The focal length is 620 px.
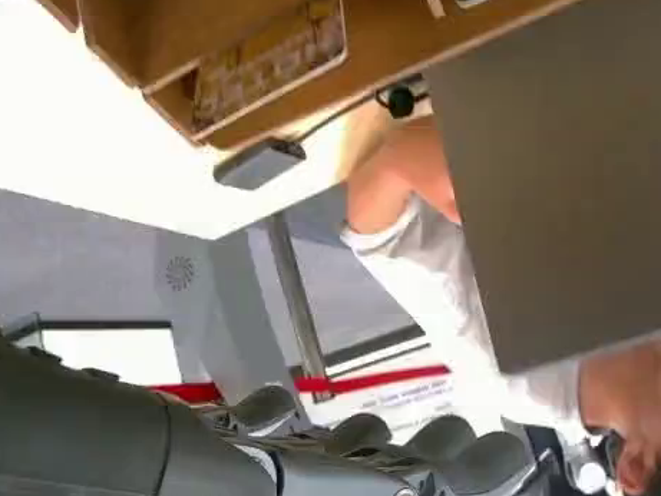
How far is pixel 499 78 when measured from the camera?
1.205 ft

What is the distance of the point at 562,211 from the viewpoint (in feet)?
1.05

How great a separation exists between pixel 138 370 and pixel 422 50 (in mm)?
3621

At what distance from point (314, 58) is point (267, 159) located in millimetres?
365

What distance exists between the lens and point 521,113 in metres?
0.35

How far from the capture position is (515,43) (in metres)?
0.37

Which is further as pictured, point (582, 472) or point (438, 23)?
point (582, 472)

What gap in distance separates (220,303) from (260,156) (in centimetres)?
102.5

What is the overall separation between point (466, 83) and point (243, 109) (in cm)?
23.1

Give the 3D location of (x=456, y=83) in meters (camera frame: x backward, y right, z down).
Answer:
(-0.383, 0.078, -0.101)

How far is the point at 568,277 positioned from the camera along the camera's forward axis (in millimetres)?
306

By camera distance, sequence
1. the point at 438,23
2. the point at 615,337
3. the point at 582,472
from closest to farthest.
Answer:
the point at 438,23
the point at 615,337
the point at 582,472

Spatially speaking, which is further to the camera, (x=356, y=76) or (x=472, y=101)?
(x=472, y=101)

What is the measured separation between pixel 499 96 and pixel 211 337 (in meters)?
1.26

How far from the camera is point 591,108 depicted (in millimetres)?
332

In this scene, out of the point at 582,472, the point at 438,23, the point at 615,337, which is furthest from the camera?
the point at 582,472

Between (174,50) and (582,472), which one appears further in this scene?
(582,472)

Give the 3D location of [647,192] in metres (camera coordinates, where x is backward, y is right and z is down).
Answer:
(-0.301, 0.158, -0.028)

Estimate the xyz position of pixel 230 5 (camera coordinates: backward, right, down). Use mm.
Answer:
(-206, -32, -79)

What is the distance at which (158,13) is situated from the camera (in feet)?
0.71

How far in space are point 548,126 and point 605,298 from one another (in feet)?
0.34

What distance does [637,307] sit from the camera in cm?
28.4

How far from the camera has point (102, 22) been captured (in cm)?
20.7
